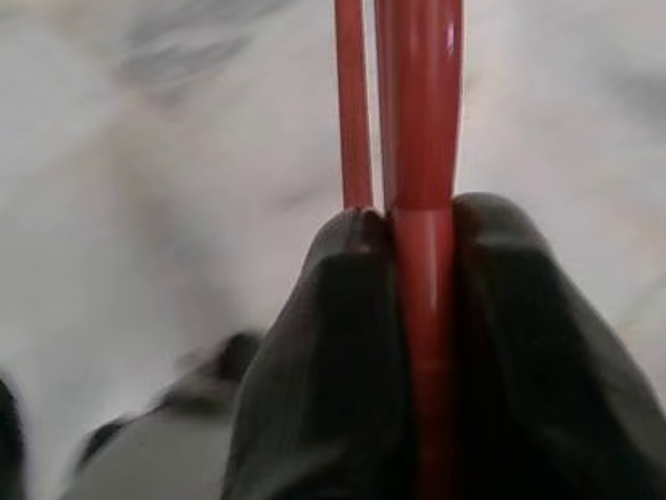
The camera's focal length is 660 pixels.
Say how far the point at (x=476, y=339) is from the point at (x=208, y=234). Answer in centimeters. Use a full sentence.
Measured in 3D, the distance from the point at (x=476, y=339) to the point at (x=208, y=234) is 60.3 cm.

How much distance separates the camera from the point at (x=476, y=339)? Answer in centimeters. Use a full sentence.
Looking through the camera, the point at (x=476, y=339) is about 6.7 cm away.

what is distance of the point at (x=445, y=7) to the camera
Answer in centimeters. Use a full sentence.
The point at (x=445, y=7) lies at roughly 7.2 cm from the camera.

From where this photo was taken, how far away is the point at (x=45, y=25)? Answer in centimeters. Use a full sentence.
Measured from the camera, the point at (x=45, y=25) is 65.1 cm away.

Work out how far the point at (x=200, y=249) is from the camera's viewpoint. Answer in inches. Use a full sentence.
Relative to the camera, the point at (x=200, y=249) sits at a depth of 25.8 in.

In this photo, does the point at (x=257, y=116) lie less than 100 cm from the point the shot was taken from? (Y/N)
Y

